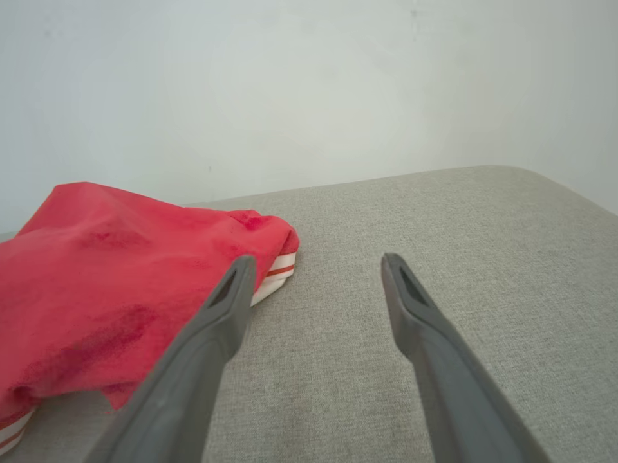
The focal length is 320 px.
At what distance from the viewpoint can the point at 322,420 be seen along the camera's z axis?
0.159 meters

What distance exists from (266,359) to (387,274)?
12.5 centimetres

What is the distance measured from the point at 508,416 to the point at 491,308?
0.171 meters

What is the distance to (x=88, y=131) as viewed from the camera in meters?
0.571

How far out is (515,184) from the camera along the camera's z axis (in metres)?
0.373

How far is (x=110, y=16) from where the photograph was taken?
500 mm

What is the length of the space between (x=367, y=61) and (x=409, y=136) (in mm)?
146

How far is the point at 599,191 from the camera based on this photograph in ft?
2.035

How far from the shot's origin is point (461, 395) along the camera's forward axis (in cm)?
6.0

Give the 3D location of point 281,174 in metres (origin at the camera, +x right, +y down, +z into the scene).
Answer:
(-0.050, -0.107, 0.611)

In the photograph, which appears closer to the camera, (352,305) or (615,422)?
(615,422)

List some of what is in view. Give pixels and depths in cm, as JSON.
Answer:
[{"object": "garment", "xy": [78, 277], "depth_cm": 15.8}]

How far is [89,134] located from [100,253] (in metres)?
0.511

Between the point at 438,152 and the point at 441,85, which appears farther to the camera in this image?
the point at 438,152

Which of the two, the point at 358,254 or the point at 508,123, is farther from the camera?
the point at 508,123

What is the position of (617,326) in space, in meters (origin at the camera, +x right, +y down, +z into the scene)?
(0.192, 0.058, 0.173)

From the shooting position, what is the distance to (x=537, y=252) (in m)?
0.245

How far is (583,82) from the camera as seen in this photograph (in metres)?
0.537
